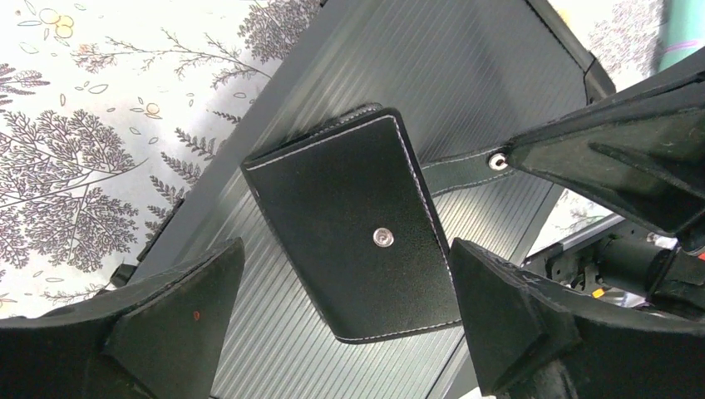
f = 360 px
**How broad is the card holder? A rough figure will do.**
7 centimetres

**Could you estimate how far the mint-green tube is from the camera? A rough figure will do.**
42 centimetres

**Give me the longest visible dimension of the card holder. A rough figure will do.**
11 centimetres

